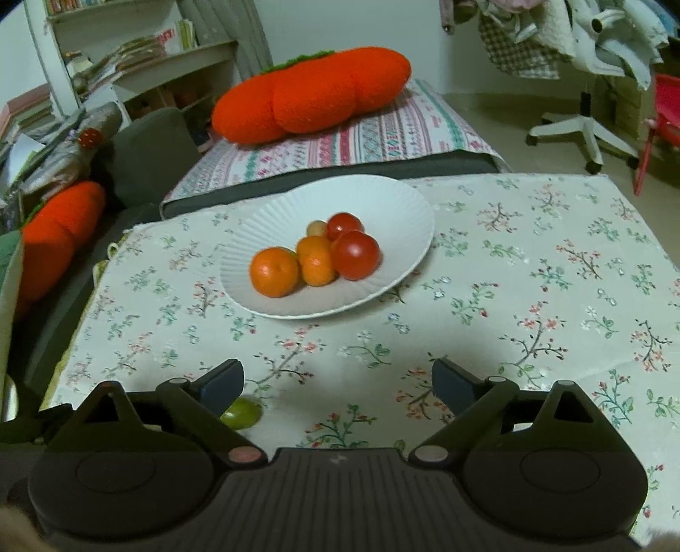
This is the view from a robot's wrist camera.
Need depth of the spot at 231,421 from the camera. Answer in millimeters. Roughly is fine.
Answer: 206 mm
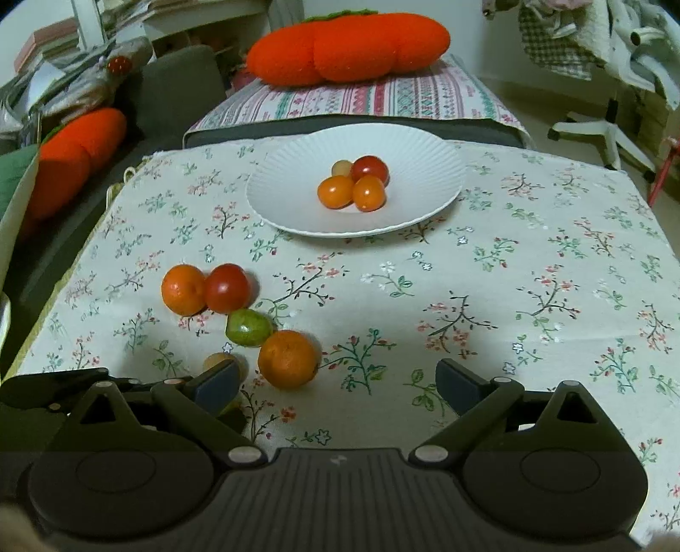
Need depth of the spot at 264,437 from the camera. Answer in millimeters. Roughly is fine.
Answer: 178 mm
